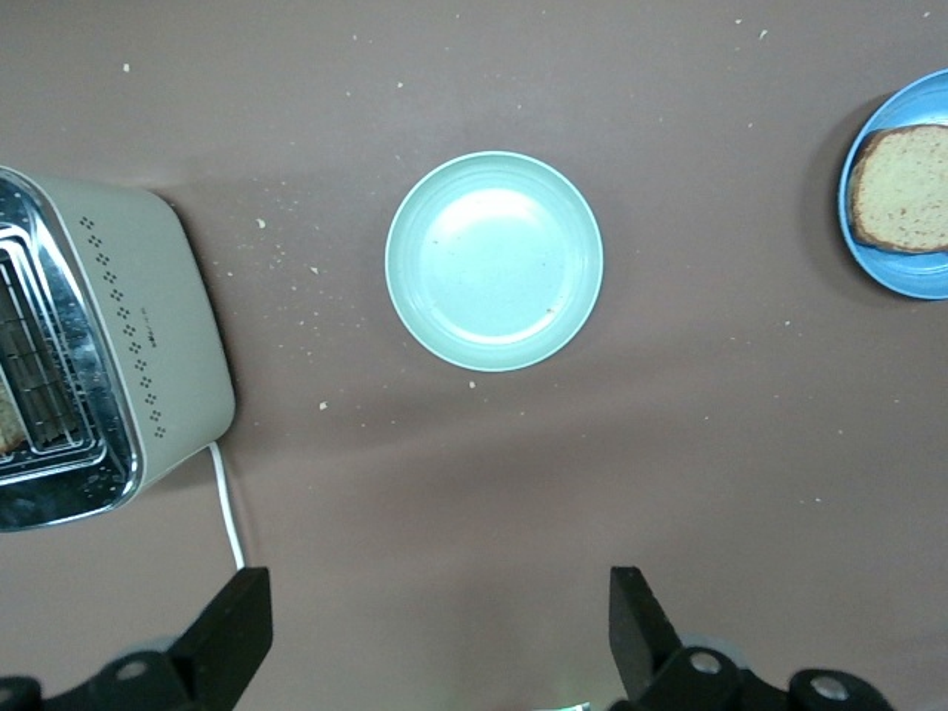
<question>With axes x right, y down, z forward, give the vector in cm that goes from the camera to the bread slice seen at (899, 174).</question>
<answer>(36.9, -16.4, 49.9)</answer>
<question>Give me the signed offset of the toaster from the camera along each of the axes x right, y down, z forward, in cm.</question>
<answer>(-25.1, 1.9, 39.3)</answer>
